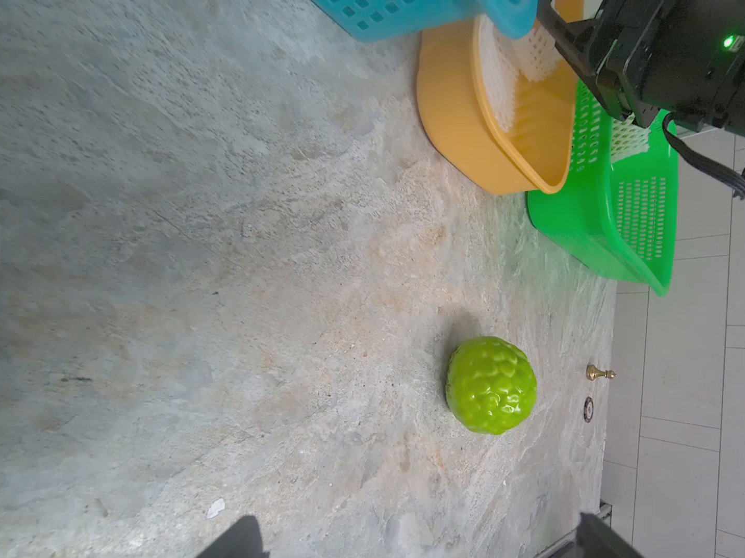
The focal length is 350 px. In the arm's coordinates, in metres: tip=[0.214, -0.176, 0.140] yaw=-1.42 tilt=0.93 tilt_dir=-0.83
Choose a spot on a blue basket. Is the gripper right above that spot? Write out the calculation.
Blue basket: pixel (375, 20)
Going straight down, the gripper lands at: (239, 433)
Gap right in the image: about 0.062 m
Gap up in the image: about 0.214 m
Image right, in the arm's axes = (cos(yaw), sin(yaw)) = (cos(-1.42), sin(-1.42)) = (0.150, -0.989)
Image up, in the arm's axes = (-sin(yaw), cos(yaw)) = (0.989, 0.150)
Move = gap right * image right + gap up * image up = 0.062 * (0.150, -0.989) + 0.214 * (0.989, 0.150) = (0.221, -0.029) m
Target = tip + move = (0.214, -0.176) + (0.221, -0.029) = (0.435, -0.205) m
Length of the move = sqrt(0.221^2 + (-0.029)^2) = 0.223 m
Lined up (within 0.02 m)? 0.223 >= 0.02, so no
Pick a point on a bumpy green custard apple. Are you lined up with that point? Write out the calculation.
Bumpy green custard apple: pixel (489, 378)
Going straight down, the gripper lands at: (239, 433)
Gap right in the image: about 0.156 m
Gap up in the image: about 0.014 m
Image right, in the arm's axes = (cos(yaw), sin(yaw)) = (cos(-1.42), sin(-1.42)) = (0.150, -0.989)
Image up, in the arm's axes = (-sin(yaw), cos(yaw)) = (0.989, 0.150)
Move = gap right * image right + gap up * image up = 0.156 * (0.150, -0.989) + 0.014 * (0.989, 0.150) = (0.037, -0.152) m
Target = tip + move = (0.214, -0.176) + (0.037, -0.152) = (0.251, -0.328) m
Length of the move = sqrt(0.037^2 + (-0.152)^2) = 0.156 m
Lined up (within 0.02 m)? 0.156 >= 0.02, so no
